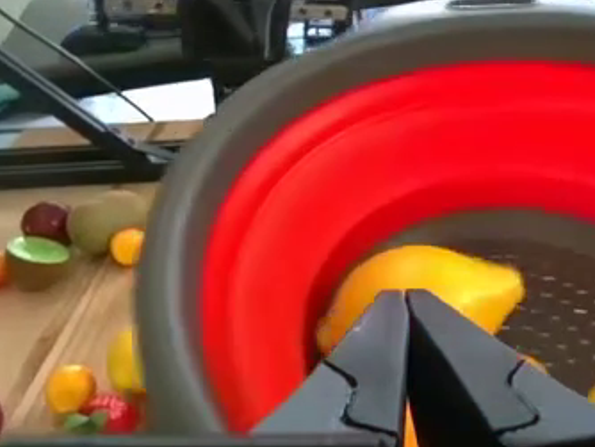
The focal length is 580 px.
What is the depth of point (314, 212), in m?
0.177
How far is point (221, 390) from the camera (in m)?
0.120
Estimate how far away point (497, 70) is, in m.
0.180
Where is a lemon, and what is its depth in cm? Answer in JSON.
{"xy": [125, 376], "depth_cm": 36.3}
